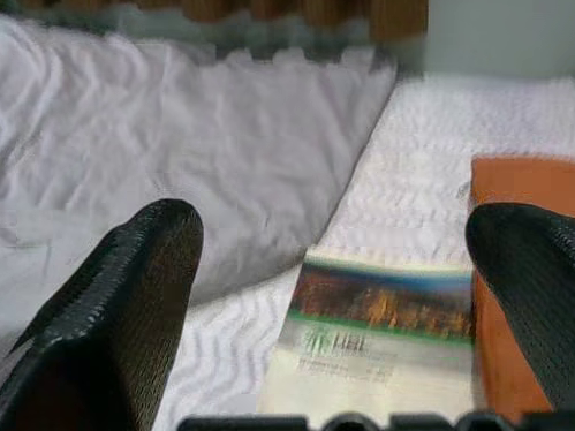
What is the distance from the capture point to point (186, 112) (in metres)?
0.86

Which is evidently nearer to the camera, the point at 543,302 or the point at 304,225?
the point at 543,302

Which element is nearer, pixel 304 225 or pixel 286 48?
pixel 304 225

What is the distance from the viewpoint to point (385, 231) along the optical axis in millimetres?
588

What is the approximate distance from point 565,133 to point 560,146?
52 millimetres

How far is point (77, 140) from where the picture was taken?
801mm

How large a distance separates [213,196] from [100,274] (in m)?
0.58

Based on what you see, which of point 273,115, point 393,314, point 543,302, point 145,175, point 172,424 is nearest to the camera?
point 543,302

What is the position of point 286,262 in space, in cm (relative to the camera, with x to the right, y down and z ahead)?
(-0.1, 5.3, 53.9)

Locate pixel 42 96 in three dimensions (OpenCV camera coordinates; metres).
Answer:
(-0.480, -0.234, 0.925)

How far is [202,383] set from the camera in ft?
1.41

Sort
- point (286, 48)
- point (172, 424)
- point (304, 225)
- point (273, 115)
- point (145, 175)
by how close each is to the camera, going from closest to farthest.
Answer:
point (172, 424)
point (304, 225)
point (145, 175)
point (273, 115)
point (286, 48)

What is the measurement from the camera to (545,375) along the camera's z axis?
0.252ft

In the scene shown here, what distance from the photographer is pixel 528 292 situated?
0.08 metres

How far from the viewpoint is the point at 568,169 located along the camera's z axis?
503 millimetres

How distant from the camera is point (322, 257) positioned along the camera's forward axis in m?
0.55

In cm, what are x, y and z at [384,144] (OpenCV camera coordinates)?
(16.2, -11.8, 76.7)

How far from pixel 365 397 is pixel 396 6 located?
2.413ft

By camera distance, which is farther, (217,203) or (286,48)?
(286,48)

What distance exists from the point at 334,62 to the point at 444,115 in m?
0.29

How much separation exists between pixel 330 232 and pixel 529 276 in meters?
0.52

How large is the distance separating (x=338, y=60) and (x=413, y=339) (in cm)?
72.9

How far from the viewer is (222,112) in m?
0.85
